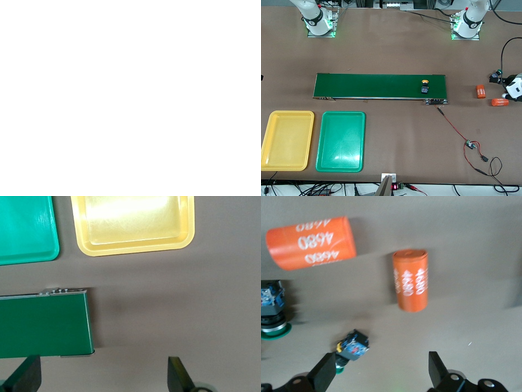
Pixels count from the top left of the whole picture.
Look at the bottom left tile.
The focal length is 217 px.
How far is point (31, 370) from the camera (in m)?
0.134
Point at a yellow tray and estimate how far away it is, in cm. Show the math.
Location: (130, 201)
Endpoints: (71, 202), (194, 199)
Apparent size = √((194 − 71)² + (202 − 199)²) = 123 px
Physical size ≈ 26.7 cm
Distance = focal length × physical size ÷ apparent size = 217 × 26.7 ÷ 123 = 47.1 cm
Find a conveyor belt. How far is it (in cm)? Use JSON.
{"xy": [13, 326], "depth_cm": 50.8}
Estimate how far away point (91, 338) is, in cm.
51.5
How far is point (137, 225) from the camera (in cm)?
50.6
